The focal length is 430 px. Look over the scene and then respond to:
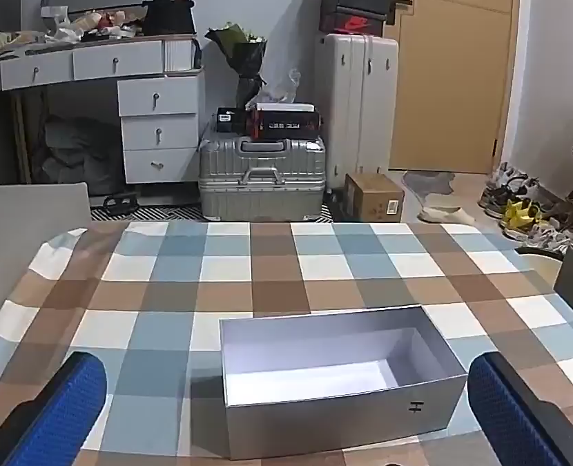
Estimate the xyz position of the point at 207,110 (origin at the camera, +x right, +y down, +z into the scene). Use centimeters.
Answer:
(-39.8, -61.9, 205.8)

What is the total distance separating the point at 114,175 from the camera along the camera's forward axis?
6.073 feet

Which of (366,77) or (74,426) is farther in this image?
(366,77)

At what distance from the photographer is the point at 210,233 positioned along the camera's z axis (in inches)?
24.79

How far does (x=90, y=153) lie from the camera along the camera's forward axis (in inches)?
72.79

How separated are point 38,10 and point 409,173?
2.257m

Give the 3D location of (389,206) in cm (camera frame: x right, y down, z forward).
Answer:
(39.5, -10.4, 160.7)

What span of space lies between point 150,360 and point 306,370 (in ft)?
0.487

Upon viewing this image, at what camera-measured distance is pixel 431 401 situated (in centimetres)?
29.1

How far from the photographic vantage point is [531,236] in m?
1.423

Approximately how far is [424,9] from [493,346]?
212.3cm

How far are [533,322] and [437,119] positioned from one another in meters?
2.054

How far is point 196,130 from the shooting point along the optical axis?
172.2 cm

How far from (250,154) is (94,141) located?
2.858 ft

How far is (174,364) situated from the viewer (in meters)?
0.377

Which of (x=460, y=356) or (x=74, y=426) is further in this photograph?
(x=460, y=356)

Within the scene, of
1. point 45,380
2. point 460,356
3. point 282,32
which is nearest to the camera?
point 45,380

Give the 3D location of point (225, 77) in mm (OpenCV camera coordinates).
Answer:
(-302, -769, 1996)

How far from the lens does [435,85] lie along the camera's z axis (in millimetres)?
2177

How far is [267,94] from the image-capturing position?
1.760 metres

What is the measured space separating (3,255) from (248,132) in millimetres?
1236

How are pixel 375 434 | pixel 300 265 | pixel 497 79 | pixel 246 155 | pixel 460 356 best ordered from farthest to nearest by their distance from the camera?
pixel 497 79, pixel 246 155, pixel 300 265, pixel 460 356, pixel 375 434
